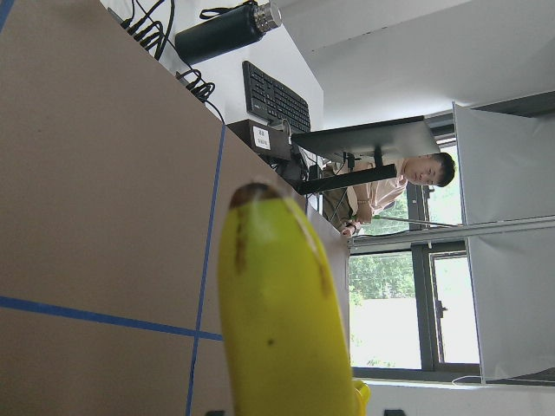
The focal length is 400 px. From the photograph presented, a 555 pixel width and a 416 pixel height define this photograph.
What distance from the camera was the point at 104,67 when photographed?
0.54 meters

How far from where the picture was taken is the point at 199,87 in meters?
0.82

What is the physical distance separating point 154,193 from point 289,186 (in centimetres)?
49.2

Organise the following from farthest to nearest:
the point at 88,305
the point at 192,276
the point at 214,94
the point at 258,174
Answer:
1. the point at 214,94
2. the point at 258,174
3. the point at 192,276
4. the point at 88,305

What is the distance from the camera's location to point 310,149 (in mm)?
1108

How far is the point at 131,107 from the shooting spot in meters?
0.58

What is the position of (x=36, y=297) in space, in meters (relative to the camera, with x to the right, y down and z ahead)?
(-0.253, 0.093, 0.422)

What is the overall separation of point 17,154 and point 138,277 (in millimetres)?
214

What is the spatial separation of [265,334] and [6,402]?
12.40 inches

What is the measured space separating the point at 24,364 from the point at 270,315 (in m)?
0.32

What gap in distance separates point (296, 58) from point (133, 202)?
44.77 inches

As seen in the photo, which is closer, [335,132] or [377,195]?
[335,132]

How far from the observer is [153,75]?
0.63m

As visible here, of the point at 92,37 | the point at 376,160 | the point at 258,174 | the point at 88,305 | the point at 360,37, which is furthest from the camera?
the point at 360,37

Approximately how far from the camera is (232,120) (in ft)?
3.37

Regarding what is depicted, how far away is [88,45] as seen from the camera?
52.1 centimetres

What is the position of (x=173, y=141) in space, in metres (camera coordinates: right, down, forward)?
(-0.167, -0.110, 0.651)

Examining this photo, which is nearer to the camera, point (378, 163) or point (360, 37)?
point (378, 163)

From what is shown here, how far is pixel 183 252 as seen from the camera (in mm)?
639

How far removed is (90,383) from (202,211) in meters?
0.32

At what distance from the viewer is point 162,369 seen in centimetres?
56.8

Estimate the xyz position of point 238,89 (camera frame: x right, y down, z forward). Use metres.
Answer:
(-0.103, -0.320, 1.073)

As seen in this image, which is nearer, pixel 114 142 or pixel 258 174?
pixel 114 142
